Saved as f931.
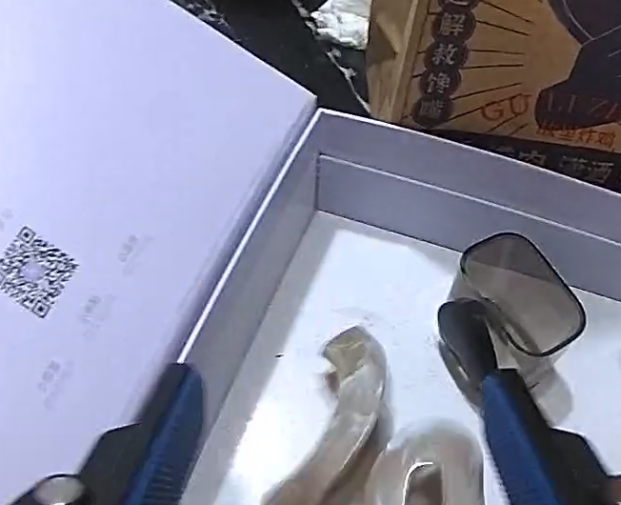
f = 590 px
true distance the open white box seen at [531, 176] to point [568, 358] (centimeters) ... 7.4
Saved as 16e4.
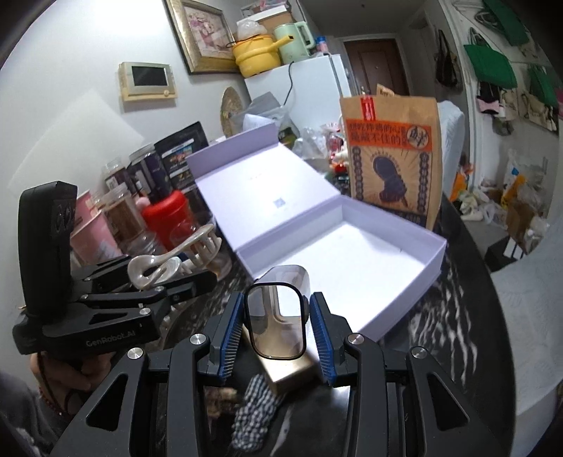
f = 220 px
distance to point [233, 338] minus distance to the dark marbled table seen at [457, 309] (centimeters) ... -10.7
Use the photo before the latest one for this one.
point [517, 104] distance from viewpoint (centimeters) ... 19.8
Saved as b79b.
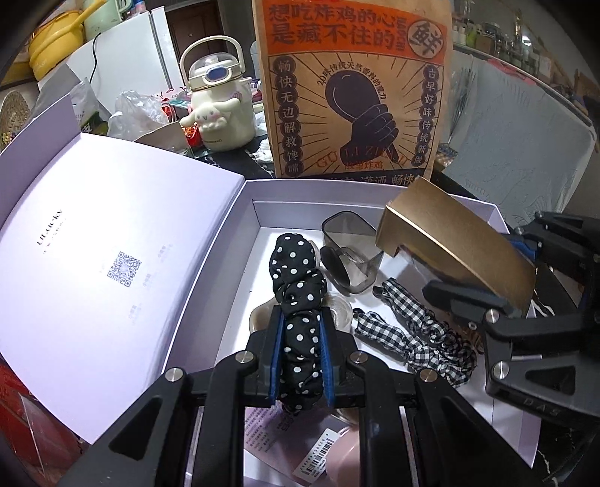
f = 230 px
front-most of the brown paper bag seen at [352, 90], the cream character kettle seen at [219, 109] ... brown paper bag
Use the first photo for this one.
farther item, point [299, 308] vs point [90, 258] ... point [299, 308]
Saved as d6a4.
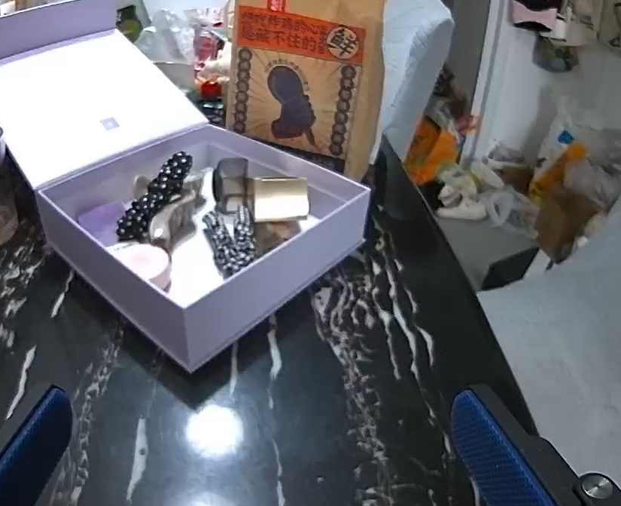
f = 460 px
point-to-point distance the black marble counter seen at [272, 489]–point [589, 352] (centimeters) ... 67.1
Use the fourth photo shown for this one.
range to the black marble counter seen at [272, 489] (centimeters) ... 24.3
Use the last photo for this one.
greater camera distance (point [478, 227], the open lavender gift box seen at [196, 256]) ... point [478, 227]
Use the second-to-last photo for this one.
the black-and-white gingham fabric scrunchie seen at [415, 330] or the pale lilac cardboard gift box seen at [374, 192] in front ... black-and-white gingham fabric scrunchie
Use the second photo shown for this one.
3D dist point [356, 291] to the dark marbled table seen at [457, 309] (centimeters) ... 14.7
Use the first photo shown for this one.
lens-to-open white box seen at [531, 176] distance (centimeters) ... 19.7
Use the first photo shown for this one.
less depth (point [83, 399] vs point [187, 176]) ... point [83, 399]
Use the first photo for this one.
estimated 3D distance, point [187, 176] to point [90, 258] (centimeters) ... 4.0
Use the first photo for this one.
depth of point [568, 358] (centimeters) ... 21.1
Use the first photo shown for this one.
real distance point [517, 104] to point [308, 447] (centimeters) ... 14.2
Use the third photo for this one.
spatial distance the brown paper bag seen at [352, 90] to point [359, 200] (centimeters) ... 8.8
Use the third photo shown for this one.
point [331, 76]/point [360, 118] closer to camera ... point [331, 76]
